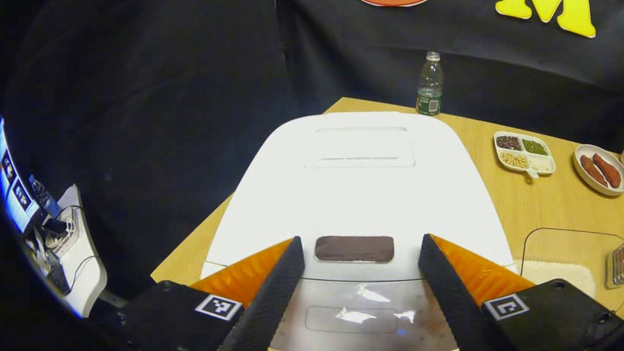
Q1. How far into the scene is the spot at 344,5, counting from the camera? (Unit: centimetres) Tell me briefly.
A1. That's 55.3 centimetres.

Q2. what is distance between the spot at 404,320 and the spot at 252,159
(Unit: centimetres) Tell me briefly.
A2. About 79.9 centimetres apart.

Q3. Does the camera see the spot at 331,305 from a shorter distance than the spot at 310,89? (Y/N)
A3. Y

